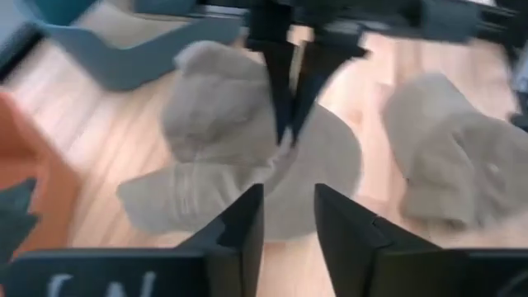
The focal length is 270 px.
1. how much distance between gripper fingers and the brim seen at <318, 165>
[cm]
roughly 11.4 cm
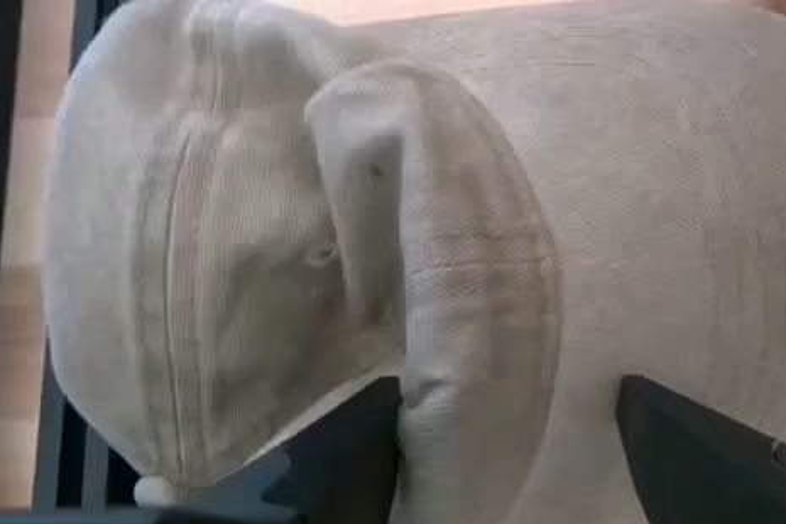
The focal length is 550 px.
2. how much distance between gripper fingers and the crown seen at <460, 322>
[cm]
roughly 2.6 cm
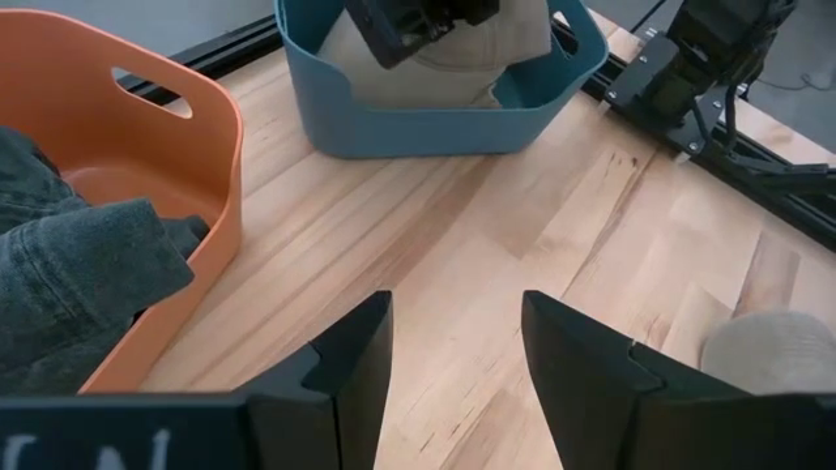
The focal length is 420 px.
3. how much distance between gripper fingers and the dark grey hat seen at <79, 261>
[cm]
roughly 18.3 cm
